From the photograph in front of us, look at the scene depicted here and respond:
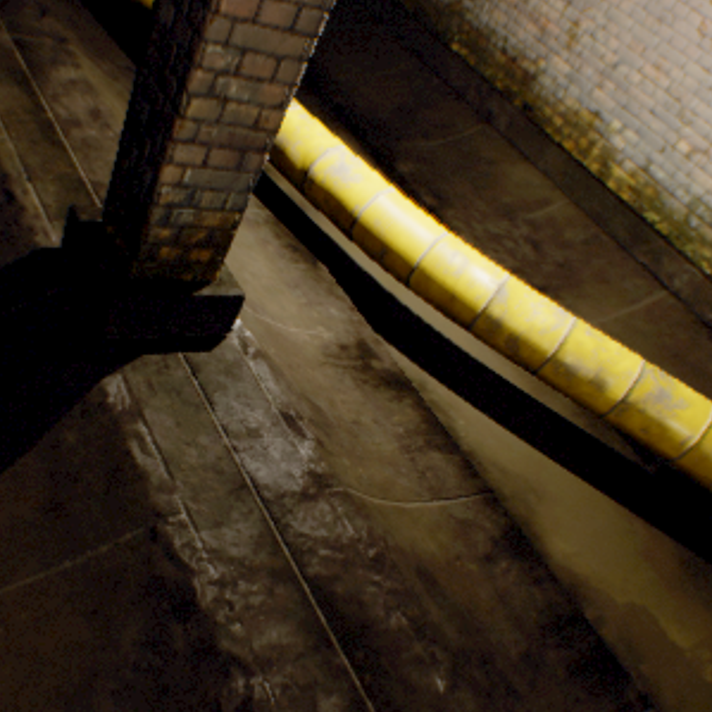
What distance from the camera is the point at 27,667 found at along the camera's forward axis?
2.26m

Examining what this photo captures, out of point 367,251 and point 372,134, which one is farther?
point 372,134

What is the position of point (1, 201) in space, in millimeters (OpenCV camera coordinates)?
(-1742, -742, 3629)

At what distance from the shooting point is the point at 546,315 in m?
4.66

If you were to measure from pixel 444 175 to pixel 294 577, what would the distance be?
5.28 metres

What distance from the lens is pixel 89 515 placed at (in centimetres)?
262

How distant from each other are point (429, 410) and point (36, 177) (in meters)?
2.47

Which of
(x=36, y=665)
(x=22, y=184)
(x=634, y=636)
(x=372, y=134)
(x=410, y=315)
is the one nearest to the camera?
(x=36, y=665)

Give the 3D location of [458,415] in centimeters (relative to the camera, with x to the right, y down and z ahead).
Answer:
(60, 39, 480)

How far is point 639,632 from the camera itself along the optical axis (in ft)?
13.3

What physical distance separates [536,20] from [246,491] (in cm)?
633

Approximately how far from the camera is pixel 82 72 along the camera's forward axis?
4.92 meters

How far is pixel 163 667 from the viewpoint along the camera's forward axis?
2.30m

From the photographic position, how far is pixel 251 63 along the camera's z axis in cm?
276

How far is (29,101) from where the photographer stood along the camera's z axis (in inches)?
172

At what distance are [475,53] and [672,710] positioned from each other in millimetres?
6557

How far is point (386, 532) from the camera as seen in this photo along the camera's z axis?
3.23 metres

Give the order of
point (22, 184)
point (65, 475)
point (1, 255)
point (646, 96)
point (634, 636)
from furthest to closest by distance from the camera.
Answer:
point (646, 96)
point (634, 636)
point (22, 184)
point (1, 255)
point (65, 475)

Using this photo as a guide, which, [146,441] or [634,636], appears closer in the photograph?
[146,441]

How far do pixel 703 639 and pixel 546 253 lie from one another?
3.50 m

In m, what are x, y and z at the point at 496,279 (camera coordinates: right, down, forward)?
(0.81, -0.43, 4.72)

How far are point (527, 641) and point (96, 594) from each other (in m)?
1.95

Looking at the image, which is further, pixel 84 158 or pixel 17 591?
pixel 84 158
